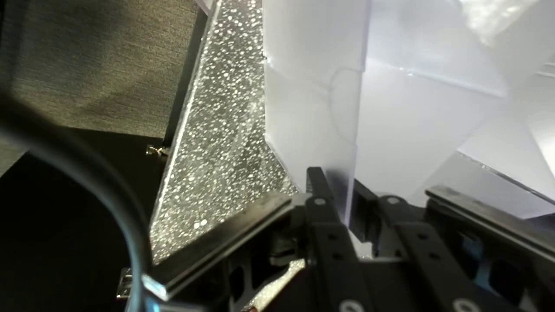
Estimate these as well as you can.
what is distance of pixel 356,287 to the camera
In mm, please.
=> 75mm
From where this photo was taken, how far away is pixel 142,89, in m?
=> 1.088m
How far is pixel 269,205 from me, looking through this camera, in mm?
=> 123mm
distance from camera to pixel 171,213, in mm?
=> 294mm
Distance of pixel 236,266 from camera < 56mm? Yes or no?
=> no
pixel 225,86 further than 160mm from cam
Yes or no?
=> yes
